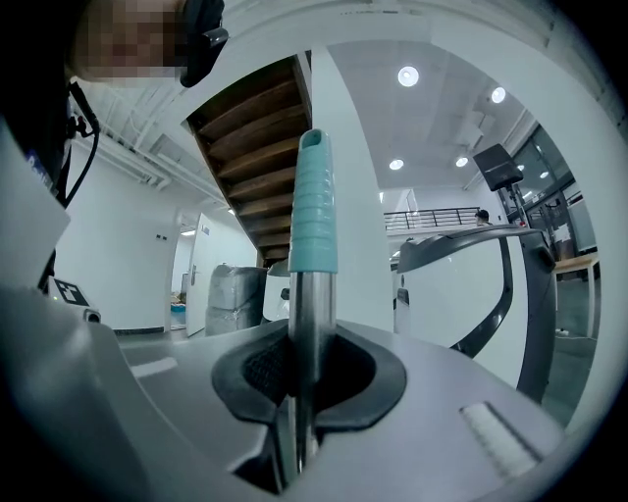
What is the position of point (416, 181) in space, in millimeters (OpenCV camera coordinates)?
(4600, -2791, 5615)

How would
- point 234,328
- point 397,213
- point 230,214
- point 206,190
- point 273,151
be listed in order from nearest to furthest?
point 234,328 < point 273,151 < point 206,190 < point 230,214 < point 397,213

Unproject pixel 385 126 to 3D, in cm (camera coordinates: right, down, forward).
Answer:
(219.0, -361.2, 361.7)

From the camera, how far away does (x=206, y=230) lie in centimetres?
232.7

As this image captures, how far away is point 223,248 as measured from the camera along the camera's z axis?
3.010 metres

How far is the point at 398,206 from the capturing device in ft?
19.645

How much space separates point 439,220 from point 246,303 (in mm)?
7122

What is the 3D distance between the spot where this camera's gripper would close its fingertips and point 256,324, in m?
1.405

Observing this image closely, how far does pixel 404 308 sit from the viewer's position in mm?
521

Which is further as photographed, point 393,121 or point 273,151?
point 393,121

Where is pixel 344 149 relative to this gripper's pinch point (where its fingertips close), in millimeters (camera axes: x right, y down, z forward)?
(57, -207, 109)

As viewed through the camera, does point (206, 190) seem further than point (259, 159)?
Yes

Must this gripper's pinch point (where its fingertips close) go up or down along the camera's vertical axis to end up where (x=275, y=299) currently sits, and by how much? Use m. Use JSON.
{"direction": "down", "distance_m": 0.306}

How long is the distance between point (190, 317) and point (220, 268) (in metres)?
1.359

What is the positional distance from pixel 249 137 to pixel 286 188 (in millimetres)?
646

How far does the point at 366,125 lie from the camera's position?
11.977 ft

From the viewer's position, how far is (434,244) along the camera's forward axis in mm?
412

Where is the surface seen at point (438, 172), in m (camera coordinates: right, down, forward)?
(5.421, -3.146, 4.992)

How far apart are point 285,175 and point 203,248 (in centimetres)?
199.4

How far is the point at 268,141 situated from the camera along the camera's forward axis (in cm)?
126.2

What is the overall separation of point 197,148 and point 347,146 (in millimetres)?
2006

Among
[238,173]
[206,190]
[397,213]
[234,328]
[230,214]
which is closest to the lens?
[234,328]

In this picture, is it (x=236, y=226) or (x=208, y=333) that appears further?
(x=236, y=226)

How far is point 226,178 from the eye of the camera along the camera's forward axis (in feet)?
5.027

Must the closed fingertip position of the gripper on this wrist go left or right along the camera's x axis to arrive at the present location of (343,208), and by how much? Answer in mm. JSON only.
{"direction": "right", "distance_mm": 46}

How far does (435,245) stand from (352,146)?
41.8cm

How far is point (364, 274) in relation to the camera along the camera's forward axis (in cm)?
15.3
